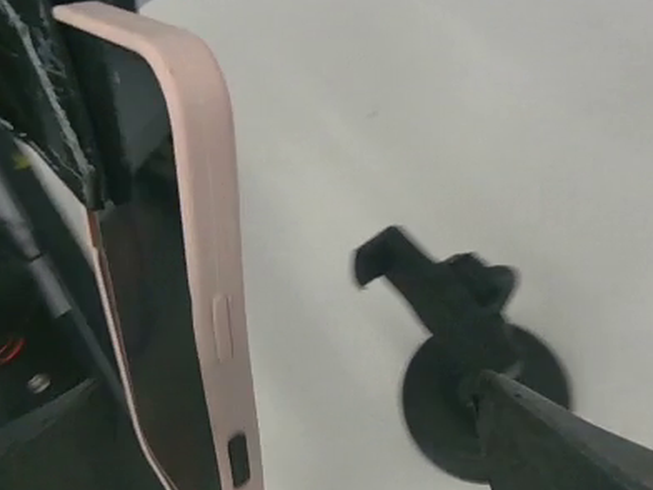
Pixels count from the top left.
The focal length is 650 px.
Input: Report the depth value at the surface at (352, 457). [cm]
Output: Along the camera's viewing axis, the surface at (352, 457) is 43.4 cm out.
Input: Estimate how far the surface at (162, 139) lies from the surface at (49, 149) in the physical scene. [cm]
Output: From the surface at (49, 149) to the surface at (162, 139) it is 5.9 cm.
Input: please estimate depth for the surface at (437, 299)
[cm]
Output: The camera is separated from the surface at (437, 299) by 25.8 cm.
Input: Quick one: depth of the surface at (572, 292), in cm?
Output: The distance between the lens and the surface at (572, 292) is 46.0 cm.
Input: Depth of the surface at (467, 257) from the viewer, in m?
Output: The surface at (467, 257) sits 0.263 m from the camera.
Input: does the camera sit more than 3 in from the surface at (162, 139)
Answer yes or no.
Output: yes
